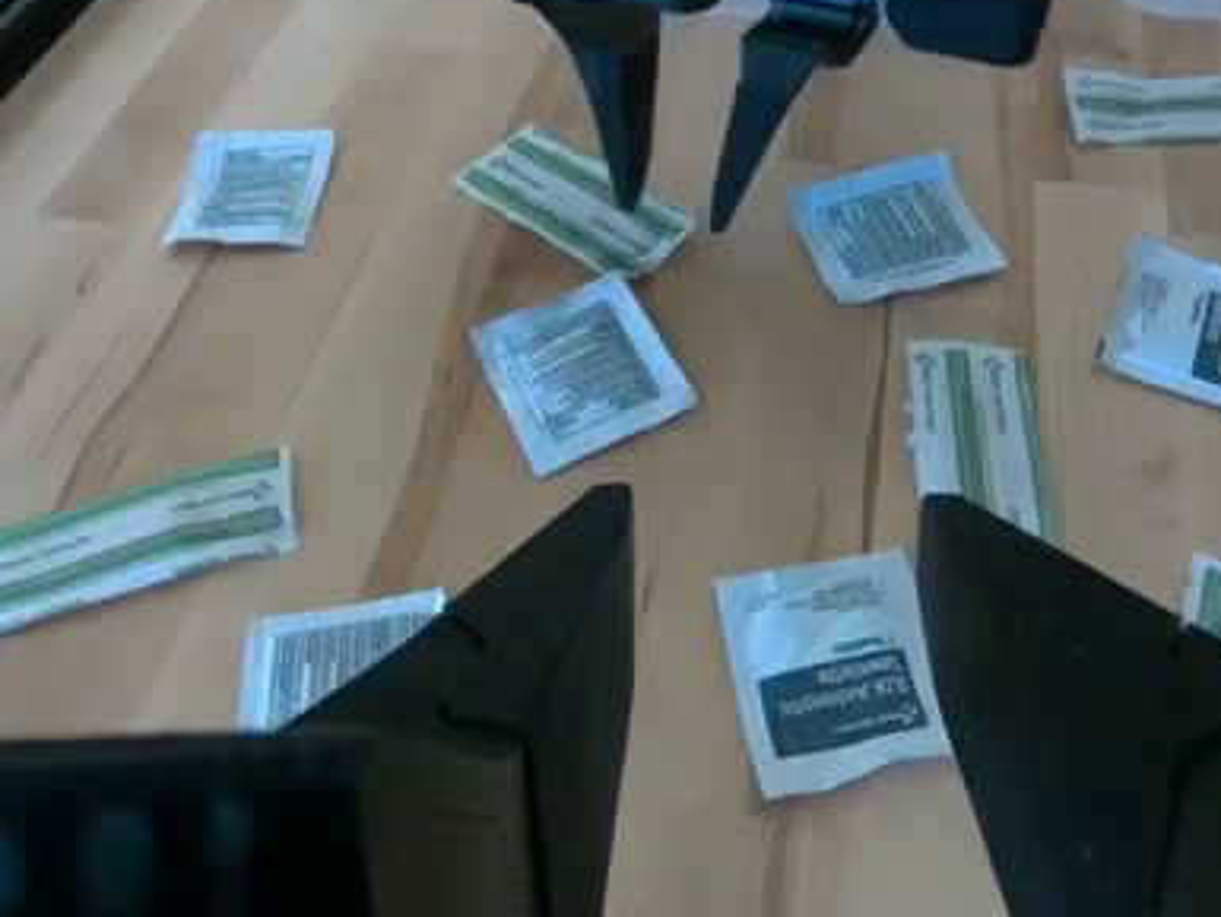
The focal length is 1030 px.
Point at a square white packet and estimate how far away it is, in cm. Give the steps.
Position in the image: (822, 629)
Opposite edges: (808, 567), (854, 777)
Size in the image = sqrt((854 - 808)^2 + (777 - 567)^2) = 215 px
True size ≈ 5.2 cm
Distance from the camera = focal length * true size / size in the image = 1030 * 5.2 / 215 = 24.9 cm
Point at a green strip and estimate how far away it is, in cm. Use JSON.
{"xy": [33, 531], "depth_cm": 28.7}
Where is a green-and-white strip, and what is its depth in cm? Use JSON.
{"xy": [534, 182], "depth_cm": 36.4}
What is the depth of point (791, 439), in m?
0.293
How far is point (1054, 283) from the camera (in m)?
0.323
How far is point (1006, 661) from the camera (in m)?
0.083
